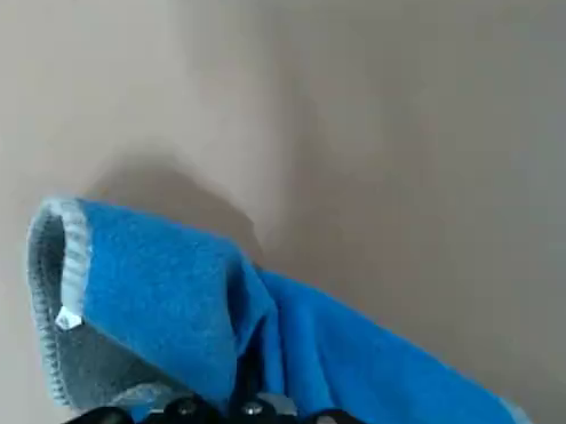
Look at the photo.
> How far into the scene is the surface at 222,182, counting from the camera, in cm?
Approximately 15.0 centimetres.
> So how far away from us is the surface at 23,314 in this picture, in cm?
Depth: 15.7 centimetres.
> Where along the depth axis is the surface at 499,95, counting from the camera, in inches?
5.7 inches from the camera.
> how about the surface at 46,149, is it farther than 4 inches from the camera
Yes.
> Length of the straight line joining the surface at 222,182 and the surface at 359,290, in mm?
They're about 60 millimetres apart.
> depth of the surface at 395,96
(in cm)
The camera is 14.6 centimetres from the surface at 395,96.
